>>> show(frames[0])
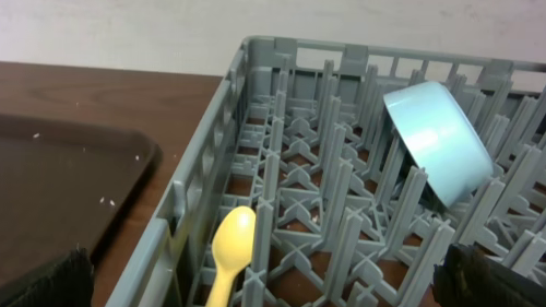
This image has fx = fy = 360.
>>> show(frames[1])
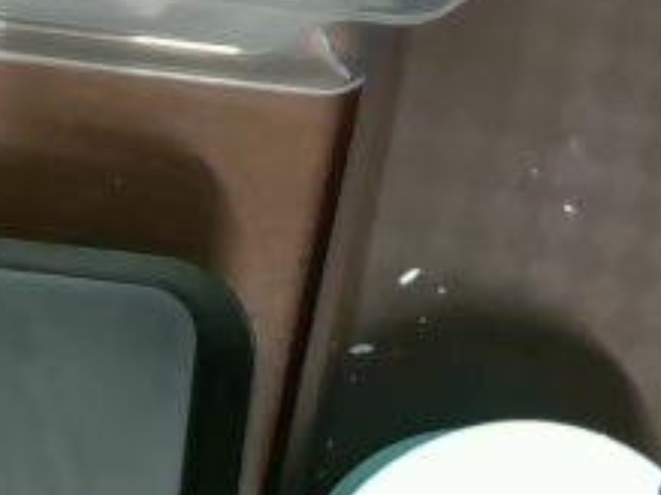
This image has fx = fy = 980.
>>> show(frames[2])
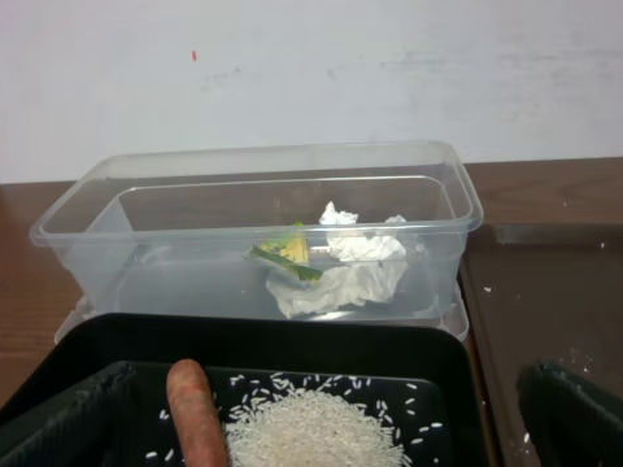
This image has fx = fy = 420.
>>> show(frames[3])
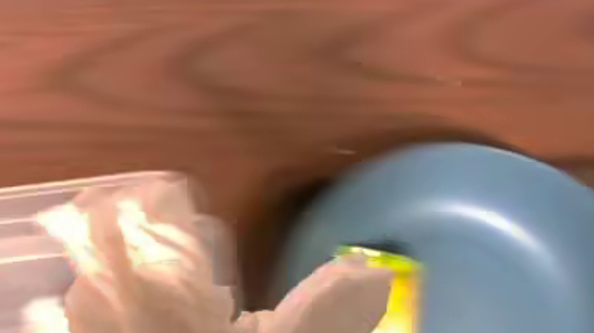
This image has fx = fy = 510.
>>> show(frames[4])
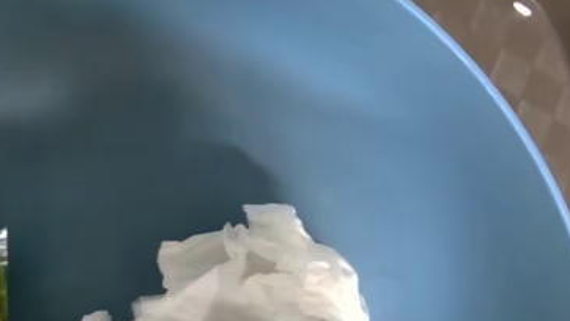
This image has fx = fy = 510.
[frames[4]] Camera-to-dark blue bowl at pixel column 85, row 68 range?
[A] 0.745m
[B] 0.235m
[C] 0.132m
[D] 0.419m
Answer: C
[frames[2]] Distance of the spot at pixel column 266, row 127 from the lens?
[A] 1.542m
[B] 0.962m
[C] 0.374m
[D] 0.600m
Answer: D
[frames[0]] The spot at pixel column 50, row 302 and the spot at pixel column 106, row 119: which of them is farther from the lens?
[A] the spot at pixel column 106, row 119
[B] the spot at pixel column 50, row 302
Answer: A
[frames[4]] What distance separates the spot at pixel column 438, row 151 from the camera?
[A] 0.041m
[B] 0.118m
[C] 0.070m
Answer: B
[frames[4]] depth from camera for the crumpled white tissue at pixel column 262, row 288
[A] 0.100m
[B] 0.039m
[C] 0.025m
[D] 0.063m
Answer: A
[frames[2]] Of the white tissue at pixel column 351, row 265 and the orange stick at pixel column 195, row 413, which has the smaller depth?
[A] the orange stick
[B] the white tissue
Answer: A
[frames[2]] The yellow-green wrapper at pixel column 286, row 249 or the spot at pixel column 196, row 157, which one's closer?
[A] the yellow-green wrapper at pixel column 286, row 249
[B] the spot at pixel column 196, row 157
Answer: A
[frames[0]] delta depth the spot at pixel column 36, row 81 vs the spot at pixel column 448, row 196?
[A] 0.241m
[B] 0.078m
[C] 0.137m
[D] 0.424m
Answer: A
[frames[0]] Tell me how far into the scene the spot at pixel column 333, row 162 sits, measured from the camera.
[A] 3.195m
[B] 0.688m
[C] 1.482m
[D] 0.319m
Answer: D
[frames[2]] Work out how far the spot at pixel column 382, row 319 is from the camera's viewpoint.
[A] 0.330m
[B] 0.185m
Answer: A
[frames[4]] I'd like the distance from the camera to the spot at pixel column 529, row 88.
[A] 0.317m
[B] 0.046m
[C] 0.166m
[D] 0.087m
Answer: C
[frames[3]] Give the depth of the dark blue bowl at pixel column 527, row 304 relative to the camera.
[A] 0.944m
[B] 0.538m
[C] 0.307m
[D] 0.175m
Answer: C
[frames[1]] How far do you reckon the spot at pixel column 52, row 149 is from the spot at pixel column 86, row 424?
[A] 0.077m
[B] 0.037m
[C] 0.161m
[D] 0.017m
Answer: A
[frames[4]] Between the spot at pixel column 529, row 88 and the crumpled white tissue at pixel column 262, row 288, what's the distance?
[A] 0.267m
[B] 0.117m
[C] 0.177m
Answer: B
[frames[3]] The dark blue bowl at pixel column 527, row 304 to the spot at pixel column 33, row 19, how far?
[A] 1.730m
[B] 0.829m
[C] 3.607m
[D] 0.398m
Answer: D
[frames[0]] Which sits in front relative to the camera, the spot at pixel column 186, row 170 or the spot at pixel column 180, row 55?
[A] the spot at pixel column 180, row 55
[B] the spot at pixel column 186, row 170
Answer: B
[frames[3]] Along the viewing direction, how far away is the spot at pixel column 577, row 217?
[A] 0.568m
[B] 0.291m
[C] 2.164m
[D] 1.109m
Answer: B
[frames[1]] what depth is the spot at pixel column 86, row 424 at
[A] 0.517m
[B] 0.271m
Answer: B
